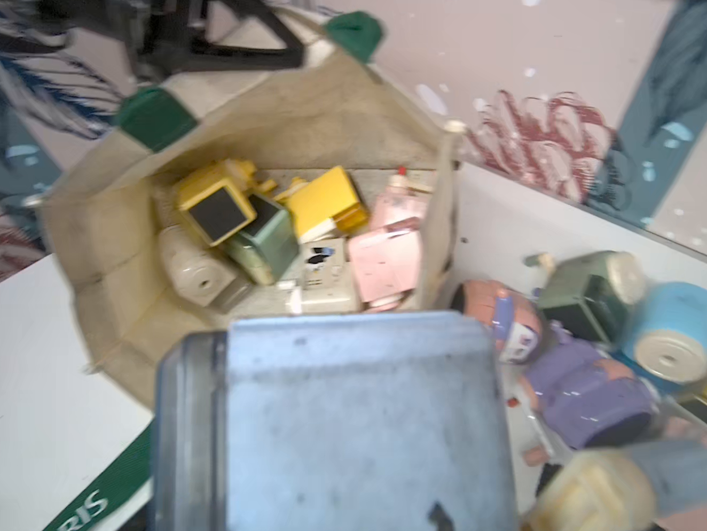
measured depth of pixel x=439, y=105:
61.1 centimeters
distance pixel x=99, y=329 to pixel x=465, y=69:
55.4 centimeters
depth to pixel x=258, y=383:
6.1 centimeters
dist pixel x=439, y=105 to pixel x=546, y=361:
45.3 centimeters
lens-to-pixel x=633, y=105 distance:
42.6 centimeters
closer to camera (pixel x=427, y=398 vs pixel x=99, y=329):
Pixel x=427, y=398
